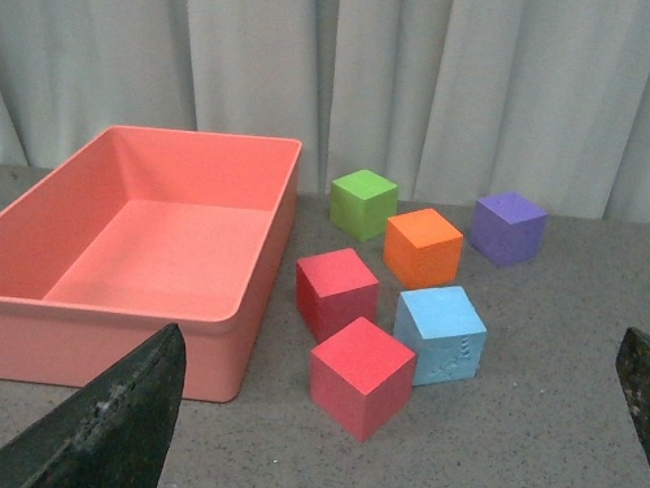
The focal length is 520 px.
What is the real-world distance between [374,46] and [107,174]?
1.172 ft

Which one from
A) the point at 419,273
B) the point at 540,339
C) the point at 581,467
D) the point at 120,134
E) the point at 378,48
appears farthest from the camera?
the point at 120,134

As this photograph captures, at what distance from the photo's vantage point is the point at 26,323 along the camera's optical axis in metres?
0.389

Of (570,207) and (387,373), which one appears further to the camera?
(570,207)

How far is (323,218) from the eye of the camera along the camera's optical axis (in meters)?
0.688

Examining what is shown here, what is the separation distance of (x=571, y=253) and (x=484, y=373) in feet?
0.841

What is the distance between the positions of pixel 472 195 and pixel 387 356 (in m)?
0.384

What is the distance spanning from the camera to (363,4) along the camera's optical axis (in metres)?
0.583

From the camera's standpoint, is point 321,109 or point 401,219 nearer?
point 401,219

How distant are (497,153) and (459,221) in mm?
104

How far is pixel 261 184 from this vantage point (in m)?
0.666

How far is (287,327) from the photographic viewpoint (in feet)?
1.663

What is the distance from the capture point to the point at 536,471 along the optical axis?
1.251 feet

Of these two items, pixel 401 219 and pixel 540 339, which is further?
pixel 401 219

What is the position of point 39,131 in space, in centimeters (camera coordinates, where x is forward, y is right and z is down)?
(78.2, -42.1, -16.6)

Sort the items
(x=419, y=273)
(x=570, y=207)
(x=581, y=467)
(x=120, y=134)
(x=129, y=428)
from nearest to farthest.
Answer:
(x=129, y=428), (x=581, y=467), (x=419, y=273), (x=120, y=134), (x=570, y=207)

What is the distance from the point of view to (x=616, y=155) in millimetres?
658

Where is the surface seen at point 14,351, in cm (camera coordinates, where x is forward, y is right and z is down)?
(41.3, -24.2, 8.4)

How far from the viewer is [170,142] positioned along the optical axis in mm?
651

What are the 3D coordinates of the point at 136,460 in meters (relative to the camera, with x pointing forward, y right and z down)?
(0.082, -0.030, 0.034)

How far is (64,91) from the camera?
0.742 metres

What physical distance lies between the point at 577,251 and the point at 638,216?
14.8cm

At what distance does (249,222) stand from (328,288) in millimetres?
232
